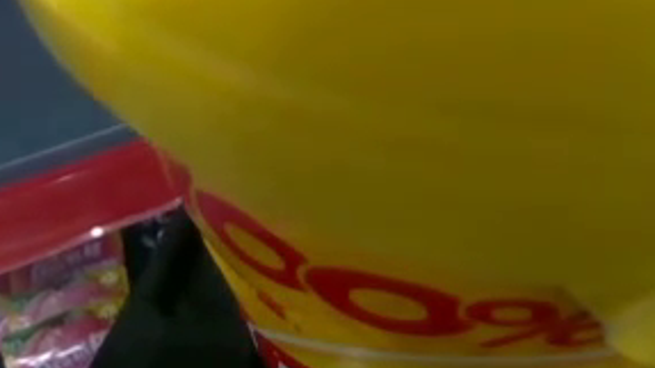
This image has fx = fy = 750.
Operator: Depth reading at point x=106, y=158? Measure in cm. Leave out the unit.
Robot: 33.4
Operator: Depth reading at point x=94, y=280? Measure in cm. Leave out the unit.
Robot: 74.6
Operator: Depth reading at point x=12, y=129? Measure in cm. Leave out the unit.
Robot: 35.0
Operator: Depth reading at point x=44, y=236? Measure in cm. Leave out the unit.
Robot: 34.1
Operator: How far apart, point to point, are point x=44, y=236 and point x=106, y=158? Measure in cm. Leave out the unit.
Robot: 4.4
